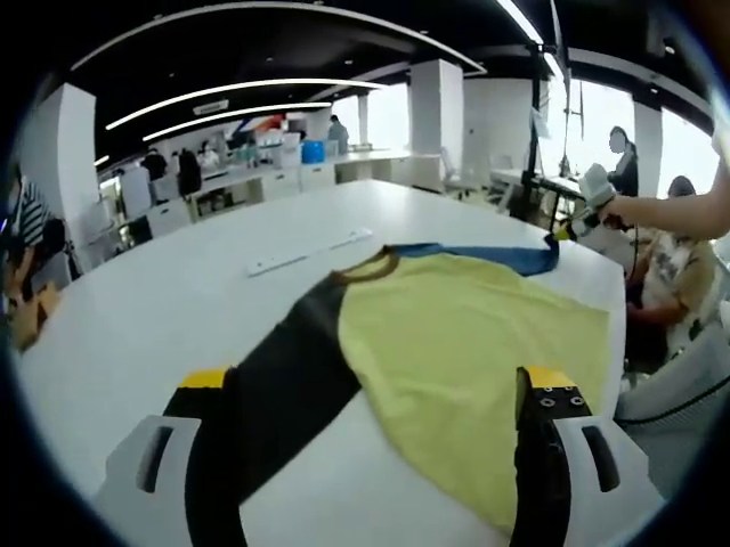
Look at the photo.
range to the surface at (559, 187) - 0.587 m
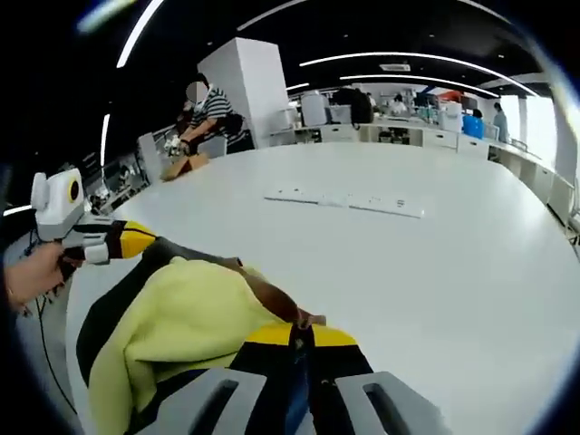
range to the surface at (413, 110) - 3.733 m
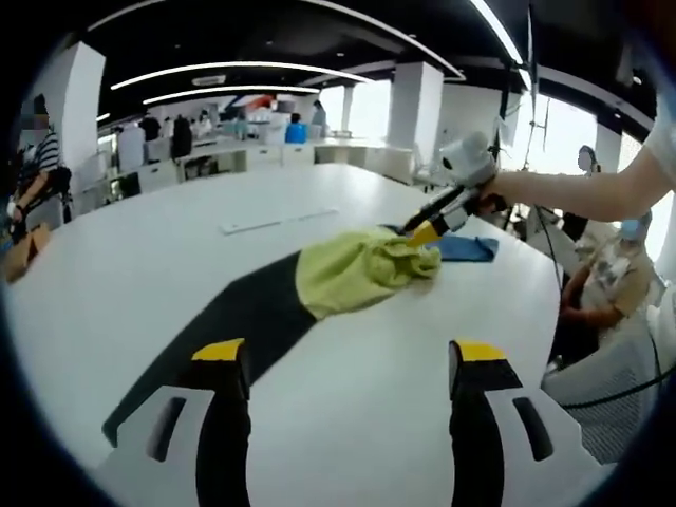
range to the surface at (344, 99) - 5.175 m
